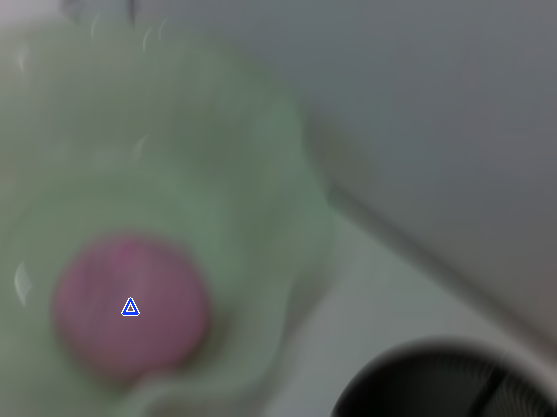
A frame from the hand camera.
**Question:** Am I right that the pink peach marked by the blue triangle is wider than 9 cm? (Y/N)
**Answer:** N

